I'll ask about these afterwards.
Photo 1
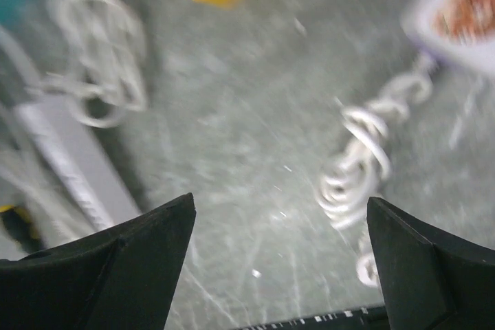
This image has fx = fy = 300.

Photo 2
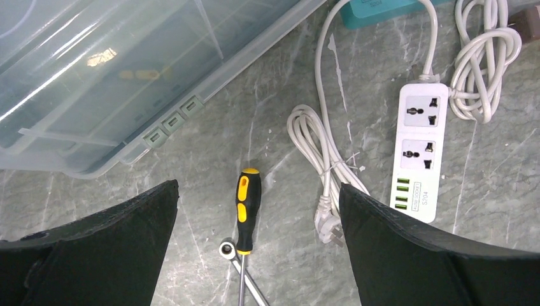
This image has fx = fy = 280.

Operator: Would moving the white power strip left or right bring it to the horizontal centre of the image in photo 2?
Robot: left
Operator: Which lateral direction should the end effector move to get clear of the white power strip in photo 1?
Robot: right
